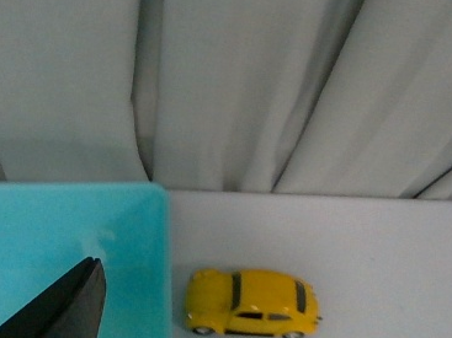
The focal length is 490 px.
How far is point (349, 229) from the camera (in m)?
0.464
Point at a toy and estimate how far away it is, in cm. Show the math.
Location: (244, 301)
Edge pixels: (186, 299), (317, 307)
Apparent size = √((317 - 186)² + (307 - 299)²) = 131 px
Physical size ≈ 10.0 cm
Depth = focal length · physical size / apparent size = 490 · 10.0 / 131 = 37.4 cm
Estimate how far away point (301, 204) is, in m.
0.473
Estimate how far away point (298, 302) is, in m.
0.366
